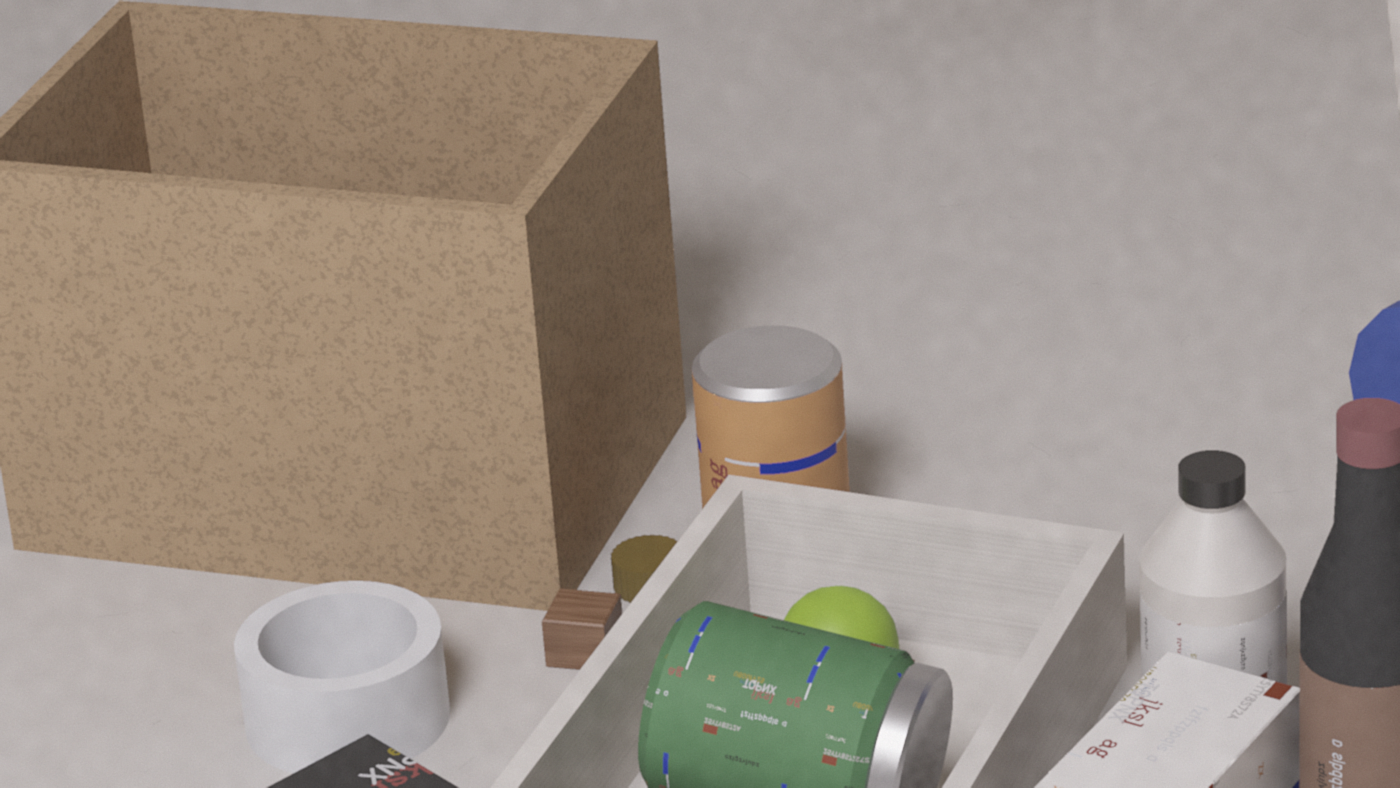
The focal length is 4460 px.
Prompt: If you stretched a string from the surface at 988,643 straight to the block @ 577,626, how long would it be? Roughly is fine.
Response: 0.2 metres

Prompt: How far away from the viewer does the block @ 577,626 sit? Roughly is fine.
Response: 2.1 metres

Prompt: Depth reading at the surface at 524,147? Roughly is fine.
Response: 2.3 metres

